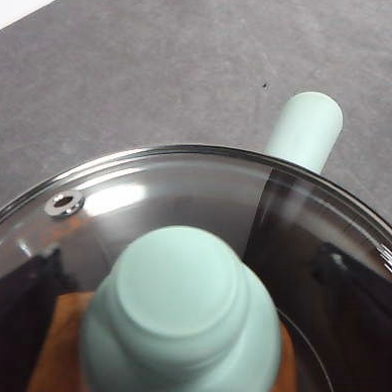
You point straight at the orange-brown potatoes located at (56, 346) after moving 3 centimeters to the left and 1 centimeter down.
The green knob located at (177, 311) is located 3 centimeters from the end effector's fingertips.
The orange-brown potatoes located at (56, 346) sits 10 centimeters from the camera.
